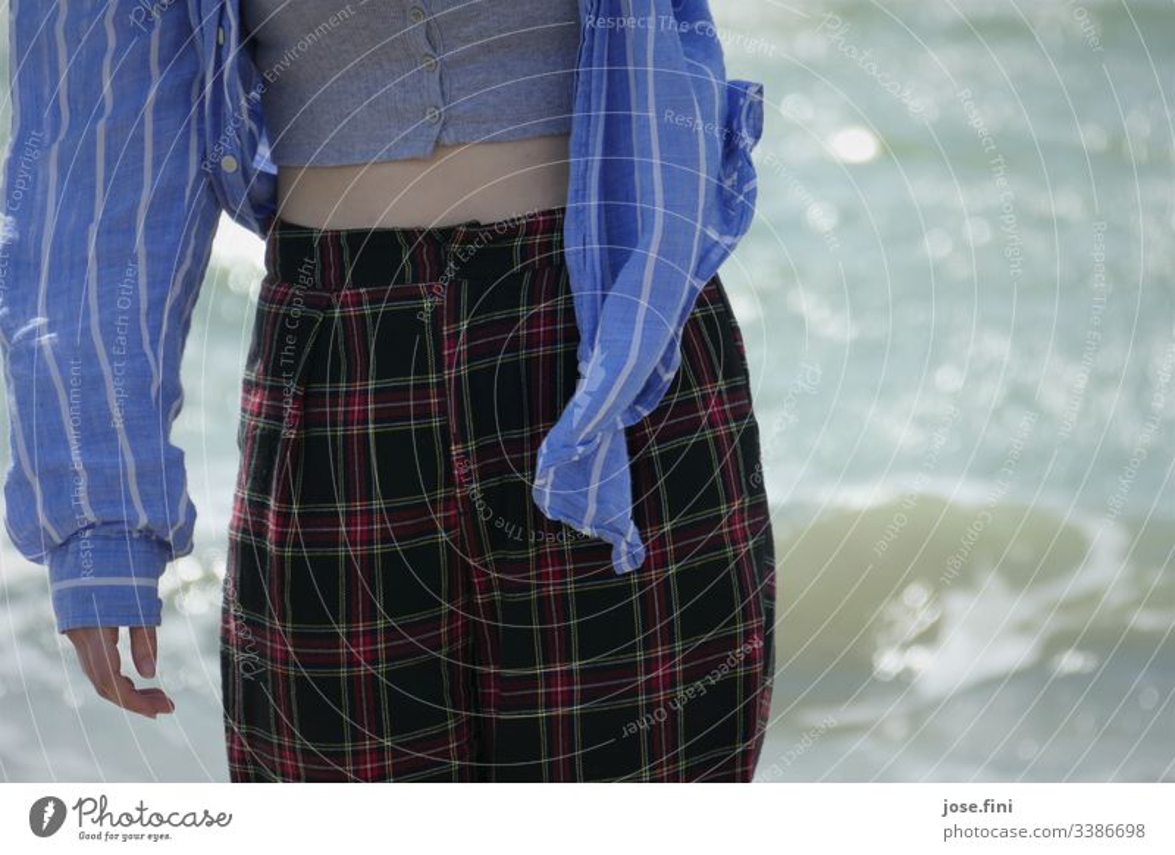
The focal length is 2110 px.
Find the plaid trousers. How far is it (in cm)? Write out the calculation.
Location: (458, 534)
Opposite edges: (265, 273), (710, 780)
Size in the image = sqrt((710 - 265)^2 + (780 - 273)^2) = 675 px
Physical size: about 55.8 cm
Distance = focal length * physical size / size in the image = 2110 * 55.8 / 675 = 174.4 cm
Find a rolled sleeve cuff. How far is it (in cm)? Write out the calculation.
Location: (107, 581)
Opposite edges: (50, 588), (162, 572)
Size in the image = sqrt((162 - 50)^2 + (588 - 572)^2) = 113 px
Physical size: about 9.4 cm
Distance = focal length * physical size / size in the image = 2110 * 9.4 / 113 = 175.5 cm
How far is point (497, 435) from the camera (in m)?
1.709
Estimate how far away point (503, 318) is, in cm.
170.5
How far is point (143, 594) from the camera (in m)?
1.754
